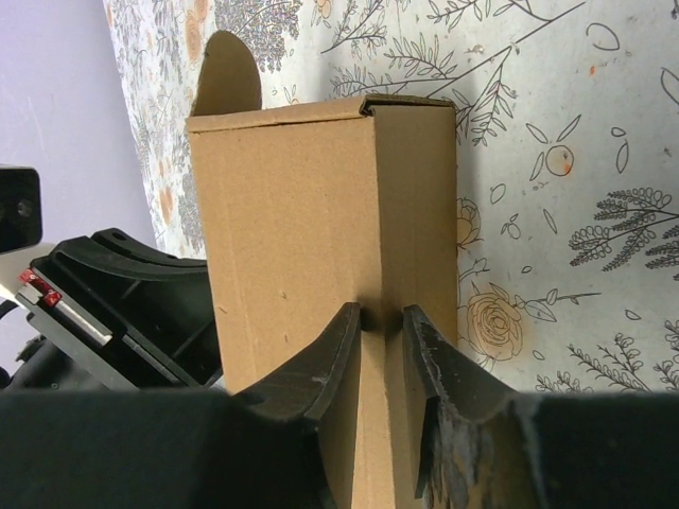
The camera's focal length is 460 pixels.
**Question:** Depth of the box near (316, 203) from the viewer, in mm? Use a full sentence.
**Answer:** From where the picture was taken, the box near (316, 203) is about 149 mm away.

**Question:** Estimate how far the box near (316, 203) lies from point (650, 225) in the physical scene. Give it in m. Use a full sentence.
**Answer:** The real-world distance between point (650, 225) and the box near (316, 203) is approximately 0.10 m.

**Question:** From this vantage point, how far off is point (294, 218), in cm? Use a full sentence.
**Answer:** Along the camera's viewing axis, point (294, 218) is 16 cm out.

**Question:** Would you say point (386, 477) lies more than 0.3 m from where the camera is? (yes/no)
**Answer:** no

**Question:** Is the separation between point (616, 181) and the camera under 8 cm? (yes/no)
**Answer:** no

